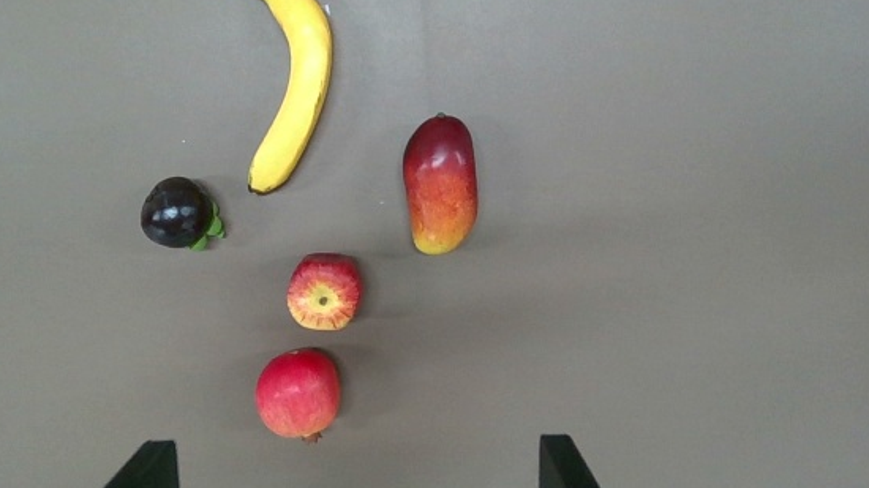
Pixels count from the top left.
depth reading for the banana at <304, 22>:
51 cm
the apple at <324, 288> width across:
6 cm
